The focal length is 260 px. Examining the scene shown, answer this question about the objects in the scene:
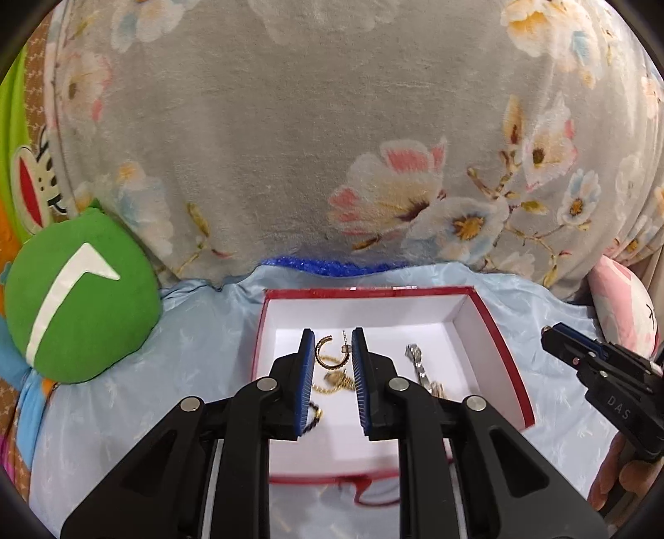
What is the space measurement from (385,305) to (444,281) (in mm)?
163

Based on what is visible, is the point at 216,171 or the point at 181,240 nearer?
the point at 216,171

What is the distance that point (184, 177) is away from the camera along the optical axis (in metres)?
0.317

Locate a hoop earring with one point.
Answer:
(318, 351)

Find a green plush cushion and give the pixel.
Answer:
(79,299)

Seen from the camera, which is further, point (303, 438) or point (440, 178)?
point (440, 178)

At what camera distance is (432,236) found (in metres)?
0.444

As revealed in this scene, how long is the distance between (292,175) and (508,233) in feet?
1.437

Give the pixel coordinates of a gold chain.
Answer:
(336,382)

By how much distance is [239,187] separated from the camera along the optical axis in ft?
1.139

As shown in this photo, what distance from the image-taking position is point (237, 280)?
0.467 metres

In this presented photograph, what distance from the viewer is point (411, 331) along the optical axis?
1.340ft

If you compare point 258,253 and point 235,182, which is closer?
point 235,182

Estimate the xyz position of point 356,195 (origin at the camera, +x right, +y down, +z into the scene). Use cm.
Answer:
(3.7, -11.2, 37.4)

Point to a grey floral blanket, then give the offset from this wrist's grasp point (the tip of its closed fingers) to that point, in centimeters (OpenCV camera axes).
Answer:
[291,145], offset (-5.4, -20.0, 18.1)

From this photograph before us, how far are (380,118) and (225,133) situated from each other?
0.674 feet

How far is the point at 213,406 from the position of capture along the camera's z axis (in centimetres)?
7.0

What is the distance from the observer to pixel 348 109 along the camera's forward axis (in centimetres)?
27.6

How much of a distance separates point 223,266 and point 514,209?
0.571 meters

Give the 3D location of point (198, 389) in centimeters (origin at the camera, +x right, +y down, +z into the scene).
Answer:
(-19.0, 17.2, 30.0)

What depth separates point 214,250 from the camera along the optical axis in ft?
1.386

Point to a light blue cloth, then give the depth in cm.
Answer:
(199, 332), 37.4 cm
